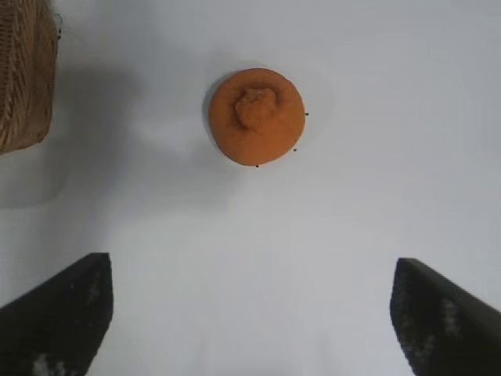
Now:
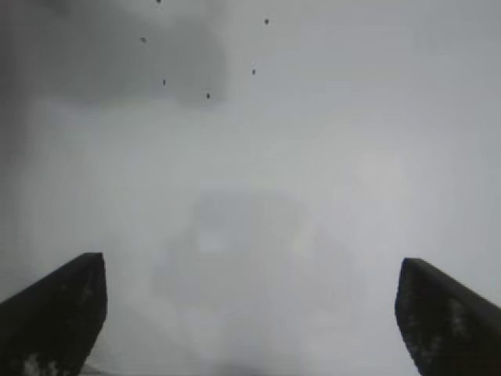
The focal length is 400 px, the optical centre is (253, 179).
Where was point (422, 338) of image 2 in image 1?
on the gripper
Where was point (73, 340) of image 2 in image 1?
on the gripper
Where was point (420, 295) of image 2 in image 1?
on the gripper
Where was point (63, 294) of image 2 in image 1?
on the gripper
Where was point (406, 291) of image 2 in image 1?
on the gripper
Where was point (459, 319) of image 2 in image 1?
on the gripper
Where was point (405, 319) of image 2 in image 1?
on the gripper
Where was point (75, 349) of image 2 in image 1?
on the gripper
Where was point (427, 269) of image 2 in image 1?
on the gripper
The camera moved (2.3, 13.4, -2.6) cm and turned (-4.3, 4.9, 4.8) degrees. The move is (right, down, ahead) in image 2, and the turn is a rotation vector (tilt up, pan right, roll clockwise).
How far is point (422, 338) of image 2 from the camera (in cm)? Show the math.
Same point in image 1: it moves with the camera, so can't triangulate
Depth ≈ 10.8 cm
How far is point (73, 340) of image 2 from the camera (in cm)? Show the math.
Same point in image 1: it moves with the camera, so can't triangulate
Depth ≈ 10.2 cm
